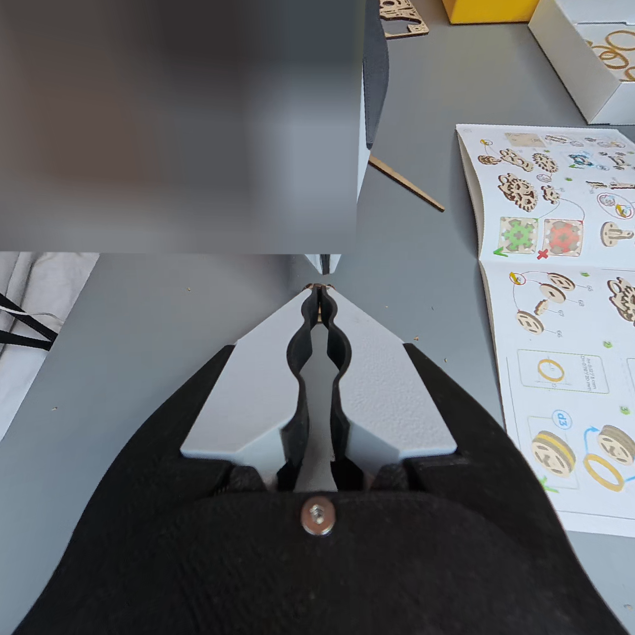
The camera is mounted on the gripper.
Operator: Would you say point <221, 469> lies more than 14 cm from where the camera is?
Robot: nope
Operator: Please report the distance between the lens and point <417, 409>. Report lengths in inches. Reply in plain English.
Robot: From the lens, point <417, 409> is about 2.9 in away.
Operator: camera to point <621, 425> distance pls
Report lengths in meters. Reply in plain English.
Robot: In camera coordinates, point <621, 425> has a depth of 0.152 m.
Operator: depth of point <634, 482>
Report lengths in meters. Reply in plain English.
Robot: Point <634, 482> lies at roughly 0.141 m from the camera.
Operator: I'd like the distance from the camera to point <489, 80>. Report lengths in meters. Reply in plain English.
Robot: The z-distance from the camera to point <489, 80> is 0.289 m.
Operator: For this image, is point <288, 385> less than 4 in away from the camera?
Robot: yep
